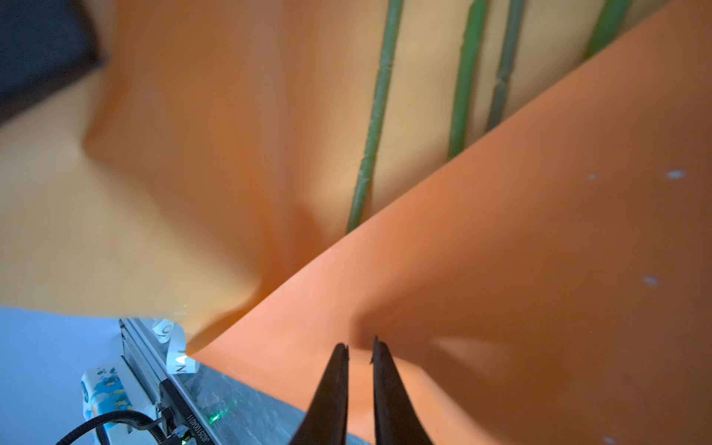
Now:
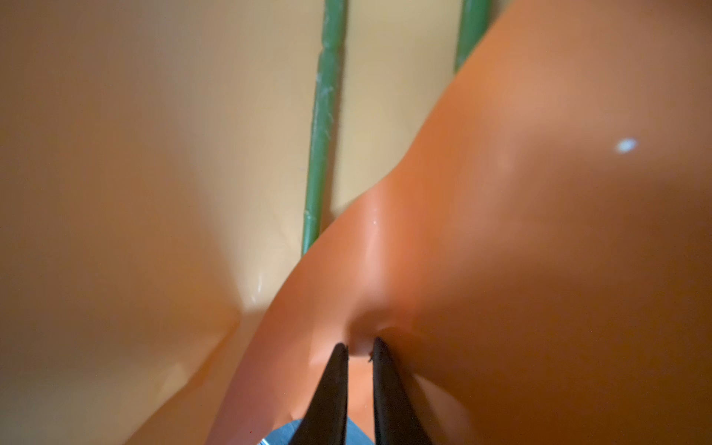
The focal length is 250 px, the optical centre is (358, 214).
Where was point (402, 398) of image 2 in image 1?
on the gripper
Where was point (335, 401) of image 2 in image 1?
on the gripper
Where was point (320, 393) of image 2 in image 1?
on the gripper
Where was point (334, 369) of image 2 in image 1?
on the gripper
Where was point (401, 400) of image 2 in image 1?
on the gripper
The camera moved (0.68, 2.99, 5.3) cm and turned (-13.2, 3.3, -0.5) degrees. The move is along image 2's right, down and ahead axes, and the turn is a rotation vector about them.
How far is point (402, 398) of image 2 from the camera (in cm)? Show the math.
In image 1: it moves with the camera, so can't triangulate
Estimated depth: about 6.6 cm
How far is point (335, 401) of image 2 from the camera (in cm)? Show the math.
In image 1: it moves with the camera, so can't triangulate
Estimated depth: about 6.5 cm
